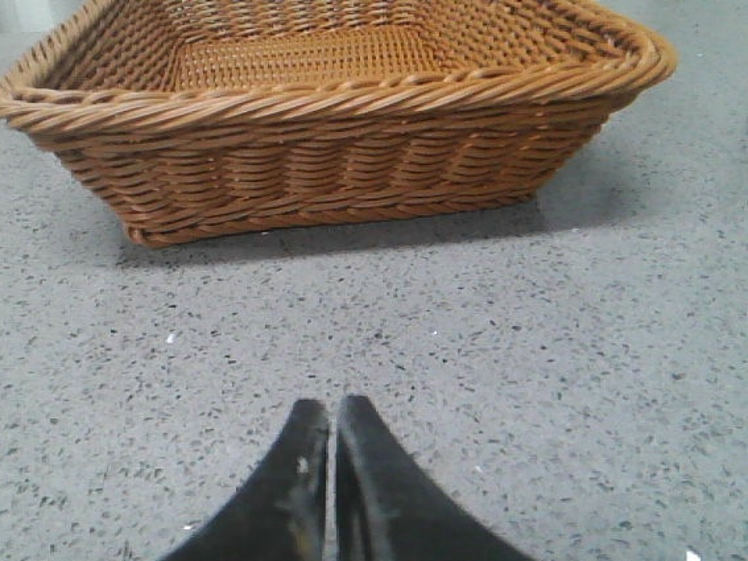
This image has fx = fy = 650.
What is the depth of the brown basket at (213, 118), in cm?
21.6
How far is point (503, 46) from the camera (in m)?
0.337
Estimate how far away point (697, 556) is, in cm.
14.5
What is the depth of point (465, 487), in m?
0.162
